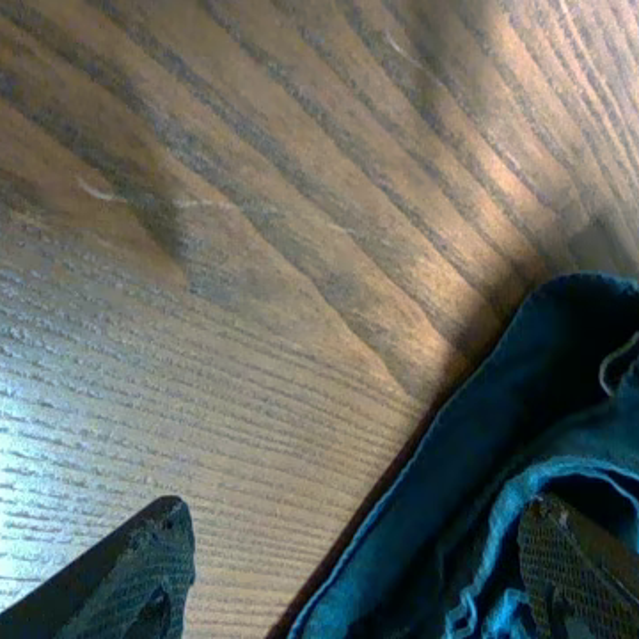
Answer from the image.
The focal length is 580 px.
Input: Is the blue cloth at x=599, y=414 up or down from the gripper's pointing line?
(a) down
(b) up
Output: (a)
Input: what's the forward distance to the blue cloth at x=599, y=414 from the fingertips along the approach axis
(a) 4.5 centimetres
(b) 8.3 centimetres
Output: (b)
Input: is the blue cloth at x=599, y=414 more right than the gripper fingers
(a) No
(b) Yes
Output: (b)
